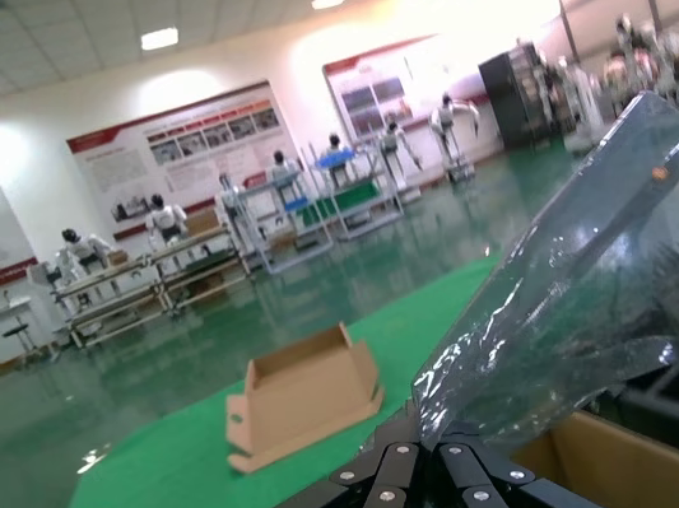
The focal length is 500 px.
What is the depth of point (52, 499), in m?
2.813
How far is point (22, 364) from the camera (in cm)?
699.7
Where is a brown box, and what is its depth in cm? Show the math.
Pixel: (205, 220)
Edges: (187, 228), (217, 216)
Apparent span = sqrt((217 - 187)^2 + (228 - 216)^2) = 32 px
Real span ≈ 43.3 cm
Depth = focal length * real span / apparent span = 500 * 43.3 / 32 = 676.6 cm
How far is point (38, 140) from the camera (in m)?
7.402
